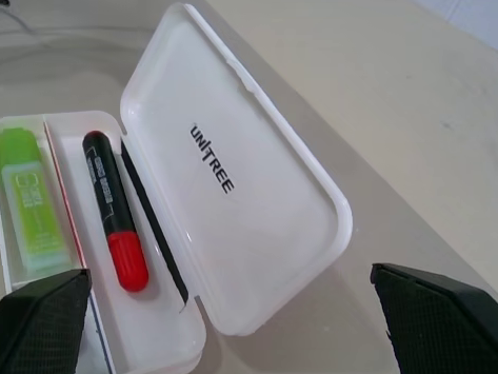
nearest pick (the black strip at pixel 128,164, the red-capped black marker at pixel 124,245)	red-capped black marker
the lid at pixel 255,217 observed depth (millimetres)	181
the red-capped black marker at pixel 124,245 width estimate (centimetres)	1.7
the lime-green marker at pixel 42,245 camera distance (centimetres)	21.9
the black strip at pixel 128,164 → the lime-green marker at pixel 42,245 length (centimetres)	8.9
